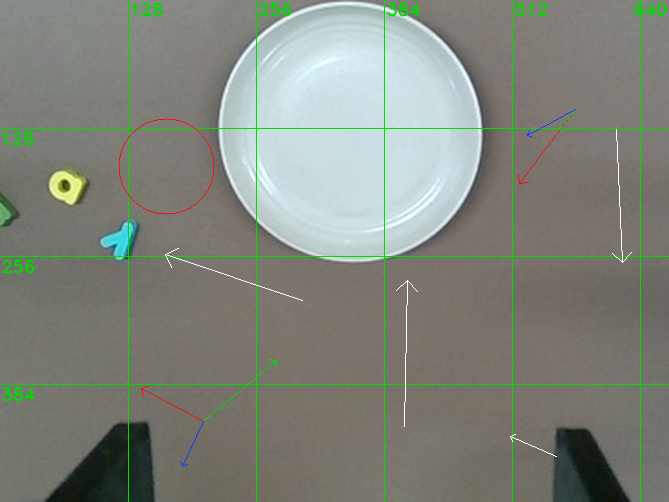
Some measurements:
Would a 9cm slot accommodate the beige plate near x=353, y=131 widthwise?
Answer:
No
